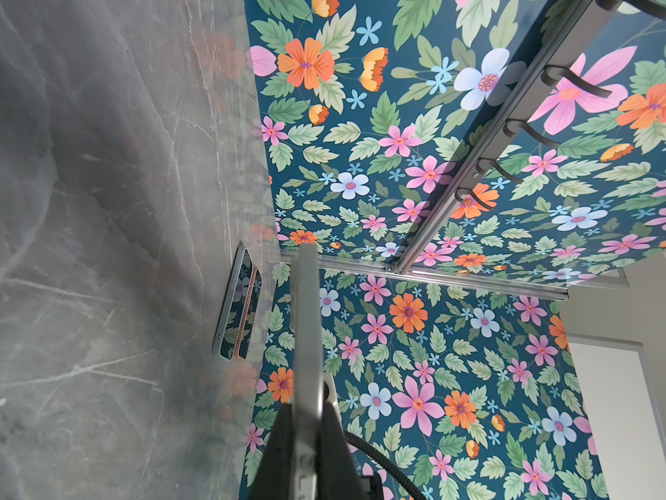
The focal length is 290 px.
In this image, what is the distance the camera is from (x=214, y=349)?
0.353m

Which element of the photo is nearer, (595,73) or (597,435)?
(595,73)

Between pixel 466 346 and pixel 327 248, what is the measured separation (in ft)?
1.639

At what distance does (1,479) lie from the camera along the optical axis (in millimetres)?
106

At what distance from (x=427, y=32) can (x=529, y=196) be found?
0.397 metres

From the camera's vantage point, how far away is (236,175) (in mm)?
366

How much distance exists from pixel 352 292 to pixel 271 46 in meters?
0.672

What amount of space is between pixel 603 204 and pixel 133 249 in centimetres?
80.6

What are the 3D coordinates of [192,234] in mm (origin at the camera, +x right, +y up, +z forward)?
(-136, 14, 263)

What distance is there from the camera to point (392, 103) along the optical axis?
0.470 metres

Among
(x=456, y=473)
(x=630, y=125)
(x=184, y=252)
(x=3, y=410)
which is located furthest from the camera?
(x=456, y=473)

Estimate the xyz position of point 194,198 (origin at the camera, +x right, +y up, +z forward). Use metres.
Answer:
(-0.132, 0.045, 0.260)

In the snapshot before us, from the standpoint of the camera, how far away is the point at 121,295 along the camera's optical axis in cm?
17.1

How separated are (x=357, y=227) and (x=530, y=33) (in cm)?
47.8

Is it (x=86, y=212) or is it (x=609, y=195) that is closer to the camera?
(x=86, y=212)

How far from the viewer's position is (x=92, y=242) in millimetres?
143

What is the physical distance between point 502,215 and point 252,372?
65.8cm

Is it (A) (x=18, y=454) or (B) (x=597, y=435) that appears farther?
(B) (x=597, y=435)

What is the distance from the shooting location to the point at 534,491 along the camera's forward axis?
2.467ft

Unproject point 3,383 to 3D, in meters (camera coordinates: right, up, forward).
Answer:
(-0.135, -0.051, 0.104)

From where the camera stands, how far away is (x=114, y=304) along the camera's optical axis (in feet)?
0.542

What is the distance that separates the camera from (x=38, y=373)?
0.390 feet

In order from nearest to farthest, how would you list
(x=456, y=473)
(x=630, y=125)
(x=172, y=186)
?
(x=172, y=186), (x=630, y=125), (x=456, y=473)
